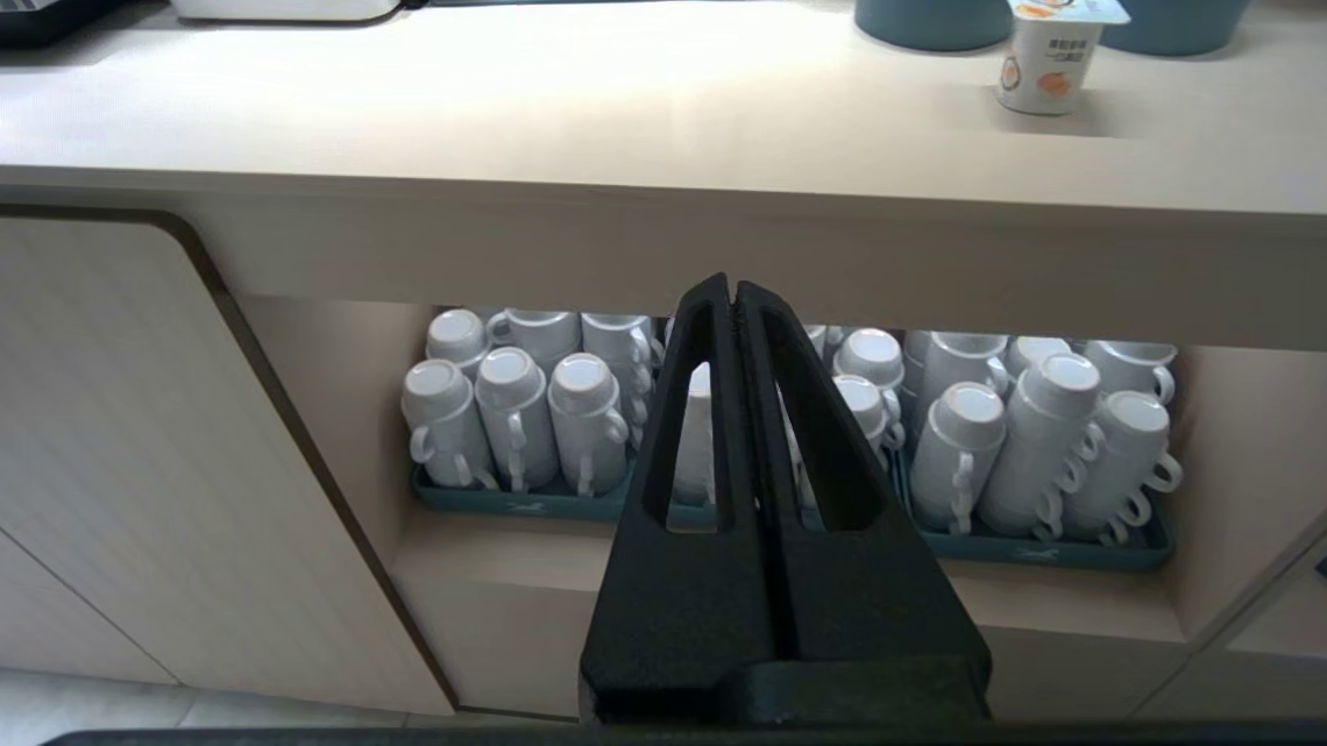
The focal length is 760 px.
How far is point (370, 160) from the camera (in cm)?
44.7
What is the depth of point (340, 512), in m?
0.69
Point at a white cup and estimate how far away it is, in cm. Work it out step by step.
Position in the image: (590, 427)
Edges: (555, 430), (622, 416)
Apparent span = √((622 - 555)² + (430 - 416)²) = 68 px
Physical span ≈ 7.3 cm
Distance = focal length · physical span / apparent span = 760 · 7.3 / 68 = 81.6 cm
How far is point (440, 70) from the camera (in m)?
0.54
